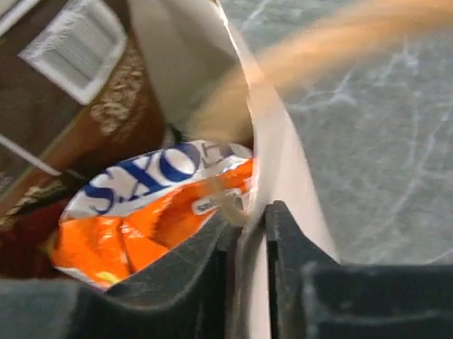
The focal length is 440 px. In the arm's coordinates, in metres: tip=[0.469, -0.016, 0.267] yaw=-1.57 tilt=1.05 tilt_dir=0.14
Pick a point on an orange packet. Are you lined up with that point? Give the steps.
Orange packet: pixel (147, 224)
Spot straight below the gripper: (339, 214)
Error right in the picture ≈ -0.064 m
Error up in the picture ≈ -0.008 m
Picture right, in the arm's axes = (cos(yaw), sin(yaw)) = (cos(-1.57), sin(-1.57)) = (0.001, -1.000)
Picture up, in the arm's axes = (-sin(yaw), cos(yaw)) = (1.000, 0.001)
Move = error right × picture right + error up × picture up = -0.064 × (0.001, -1.000) + (-0.008) × (1.000, 0.001) = (-0.008, 0.064) m
Target = tip + move = (0.469, -0.016) + (-0.008, 0.064) = (0.461, 0.048) m
Length of the move = √((-0.008)² + 0.064²) = 0.064 m
Lined up (within 0.02 m)? 0.064 ≥ 0.02, so no
